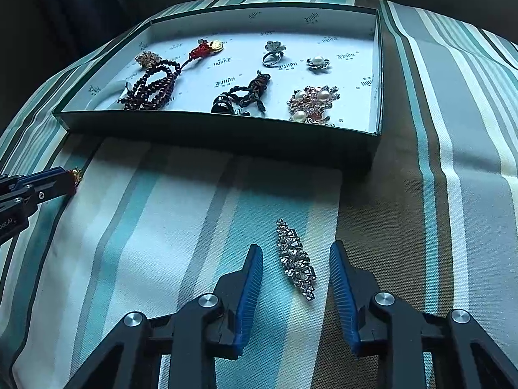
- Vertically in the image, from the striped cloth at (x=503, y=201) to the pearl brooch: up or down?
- Up
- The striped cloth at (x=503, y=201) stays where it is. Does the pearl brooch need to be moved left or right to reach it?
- Right
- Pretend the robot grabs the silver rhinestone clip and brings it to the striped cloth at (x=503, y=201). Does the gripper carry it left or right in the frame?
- Right
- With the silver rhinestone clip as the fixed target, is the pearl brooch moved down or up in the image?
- Down
